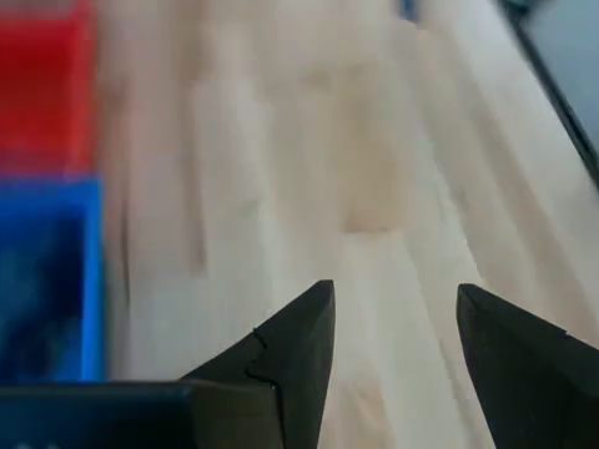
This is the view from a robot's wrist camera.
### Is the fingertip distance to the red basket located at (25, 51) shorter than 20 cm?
no

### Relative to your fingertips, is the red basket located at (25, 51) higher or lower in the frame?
higher

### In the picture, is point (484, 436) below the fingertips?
yes

